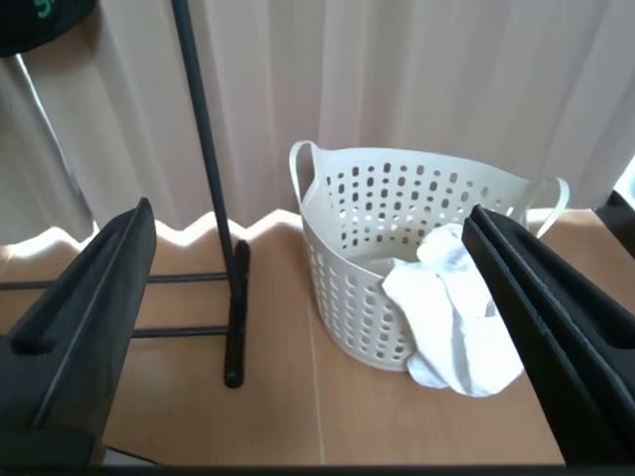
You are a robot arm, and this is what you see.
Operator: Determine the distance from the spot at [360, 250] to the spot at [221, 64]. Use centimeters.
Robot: About 54.0 centimeters apart.
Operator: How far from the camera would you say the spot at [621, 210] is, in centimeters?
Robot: 119.1 centimeters from the camera.
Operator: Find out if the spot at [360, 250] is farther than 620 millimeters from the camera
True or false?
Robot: true
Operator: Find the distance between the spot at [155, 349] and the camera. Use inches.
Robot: Depth: 36.7 inches.
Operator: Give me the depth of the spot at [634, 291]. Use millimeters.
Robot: Around 1077 millimeters.
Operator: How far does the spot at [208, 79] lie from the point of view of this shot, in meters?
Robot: It's 0.900 meters away.
